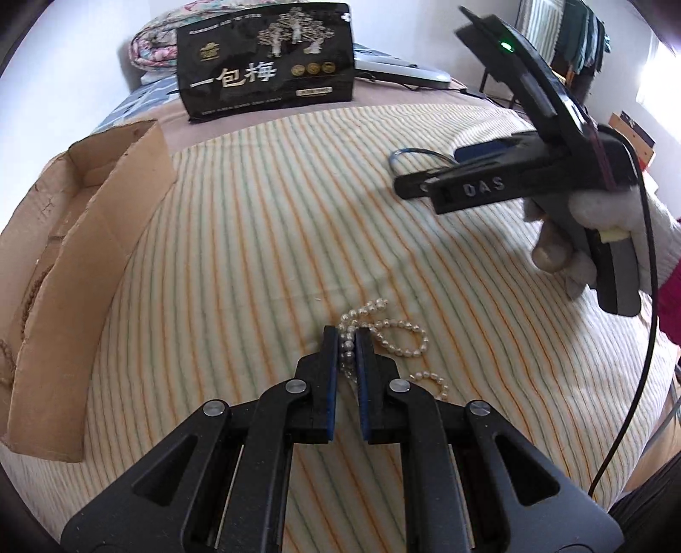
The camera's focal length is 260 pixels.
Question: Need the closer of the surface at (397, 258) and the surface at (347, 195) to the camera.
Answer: The closer one is the surface at (397, 258).

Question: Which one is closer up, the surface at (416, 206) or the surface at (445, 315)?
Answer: It's the surface at (445, 315).

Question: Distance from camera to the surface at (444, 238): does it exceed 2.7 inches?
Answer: Yes.

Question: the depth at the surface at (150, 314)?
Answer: Roughly 4.8 inches from the viewpoint.

